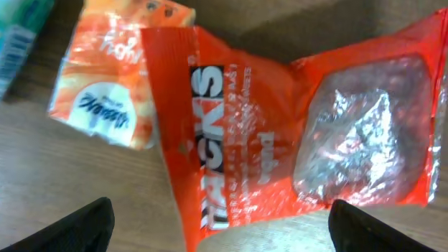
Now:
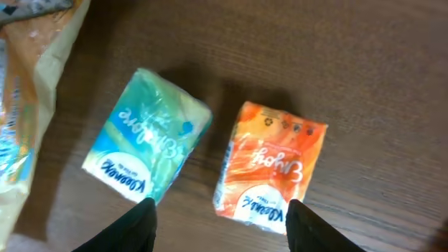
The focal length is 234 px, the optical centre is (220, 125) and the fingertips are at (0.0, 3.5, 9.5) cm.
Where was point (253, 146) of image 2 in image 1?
[98, 27]
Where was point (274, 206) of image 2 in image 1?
[121, 109]
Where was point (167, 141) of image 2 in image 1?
out of view
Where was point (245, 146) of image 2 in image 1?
[88, 25]
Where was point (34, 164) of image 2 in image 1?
out of view
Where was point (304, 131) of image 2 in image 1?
[162, 11]
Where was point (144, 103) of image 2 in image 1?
out of view
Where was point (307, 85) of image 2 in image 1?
out of view
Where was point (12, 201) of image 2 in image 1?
out of view
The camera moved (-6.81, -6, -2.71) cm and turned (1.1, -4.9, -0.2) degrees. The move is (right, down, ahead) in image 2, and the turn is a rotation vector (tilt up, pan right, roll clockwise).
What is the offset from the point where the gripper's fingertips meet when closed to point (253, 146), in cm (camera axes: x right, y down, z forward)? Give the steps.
Same point in image 1: (98, 27)
Lens distortion: small
Corrected for the turn = (98, 27) rotated by (-1.1, 4.9, 0.2) degrees = (124, 36)
Parallax in x = 124 − 253 = -129 px
Pixels from centre = 124 − 220 = -96 px
Depth = (focal length × move right − pixels from centre × move ahead) / parallax = (234 × (-6.81) − (-96) × (-2.71)) / (-129) = (-1593.54 − 260.16) / (-129) = -1853.7 / (-129) = 14.4 cm
Right of the camera = (x − centre x) × depth / focal length = (253 − 220) × 14.4 / 234 = 2.0 cm
Down from the camera = (y − centre y) × depth / focal length = (146 − 125) × 14.4 / 234 = 1.3 cm
Offset = (right, down, depth) − fingertips = (2.0, 1.3, 14.4) − (0.0, 3.5, 9.5) = (2.0, -2.2, 4.9) cm
Between the fingers? no
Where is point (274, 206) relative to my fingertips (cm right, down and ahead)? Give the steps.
Same point in image 1: (121, 109)
Lens distortion: small
Corrected for the turn = (121, 109) rotated by (-1.1, 4.9, 0.2) degrees = (144, 114)
Parallax in x = 144 − 274 = -130 px
Pixels from centre = 144 − 220 = -76 px
Depth = (focal length × move right − pixels from centre × move ahead) / parallax = (234 × (-6.81) − (-76) × (-2.71)) / (-130) = (-1593.54 − 205.96) / (-130) = -1799.5 / (-130) = 13.8 cm
Right of the camera = (x − centre x) × depth / focal length = (274 − 220) × 13.8 / 234 = 3.2 cm
Down from the camera = (y − centre y) × depth / focal length = (206 − 125) × 13.8 / 234 = 4.8 cm
Offset = (right, down, depth) − fingertips = (3.2, 4.8, 13.8) − (0.0, 3.5, 9.5) = (3.2, 1.3, 4.3) cm
Between the fingers? no
